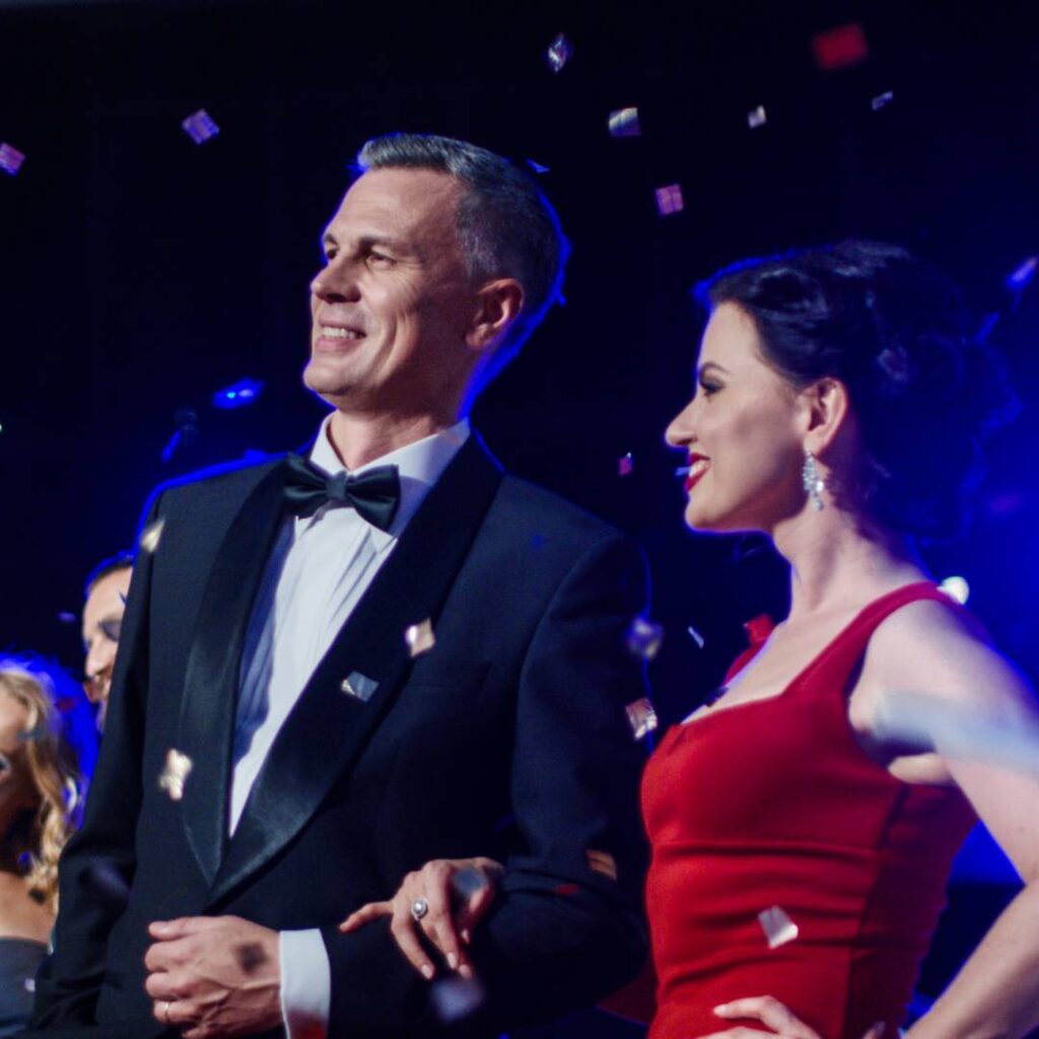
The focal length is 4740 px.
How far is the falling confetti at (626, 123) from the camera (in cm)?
488.6
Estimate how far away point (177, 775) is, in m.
4.183
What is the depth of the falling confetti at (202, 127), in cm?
514.6
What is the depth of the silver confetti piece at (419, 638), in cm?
418.0
